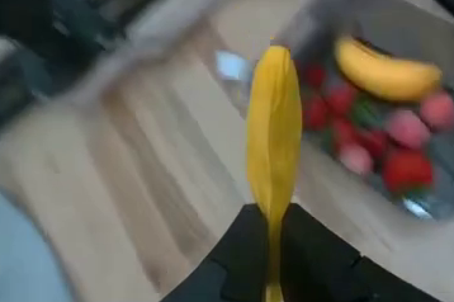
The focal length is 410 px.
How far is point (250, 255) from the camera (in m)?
0.074
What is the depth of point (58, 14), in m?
0.500
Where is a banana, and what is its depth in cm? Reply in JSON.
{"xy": [384, 69], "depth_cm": 37.3}
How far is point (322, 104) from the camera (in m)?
0.393
